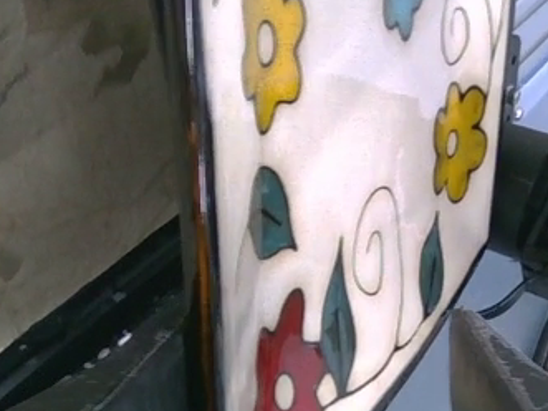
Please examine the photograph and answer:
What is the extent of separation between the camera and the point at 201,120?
0.12m

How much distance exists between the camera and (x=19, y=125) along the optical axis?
18.0cm

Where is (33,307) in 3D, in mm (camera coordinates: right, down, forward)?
(-64, 27, 202)

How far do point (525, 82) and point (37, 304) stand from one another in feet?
1.14

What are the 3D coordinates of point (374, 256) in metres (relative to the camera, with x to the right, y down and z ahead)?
(0.030, 0.015, 0.205)

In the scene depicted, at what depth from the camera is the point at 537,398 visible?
9.0 centimetres

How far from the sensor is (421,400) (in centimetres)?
48.3

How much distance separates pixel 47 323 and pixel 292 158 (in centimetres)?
9.4

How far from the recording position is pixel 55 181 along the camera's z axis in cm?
19.4

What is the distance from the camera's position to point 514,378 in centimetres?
9.7

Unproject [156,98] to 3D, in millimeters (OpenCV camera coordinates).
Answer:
(-33, -31, 212)

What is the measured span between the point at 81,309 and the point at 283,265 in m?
0.08

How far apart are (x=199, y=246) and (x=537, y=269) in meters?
0.21

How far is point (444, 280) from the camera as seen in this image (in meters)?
0.26

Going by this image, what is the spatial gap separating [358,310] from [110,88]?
0.09 meters

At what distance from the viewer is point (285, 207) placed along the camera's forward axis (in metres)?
0.16

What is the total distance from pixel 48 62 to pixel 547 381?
0.14 m

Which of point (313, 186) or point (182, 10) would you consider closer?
point (182, 10)

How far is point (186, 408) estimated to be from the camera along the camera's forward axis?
0.13 m

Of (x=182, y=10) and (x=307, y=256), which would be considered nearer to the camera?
(x=182, y=10)

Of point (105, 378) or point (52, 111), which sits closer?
point (105, 378)
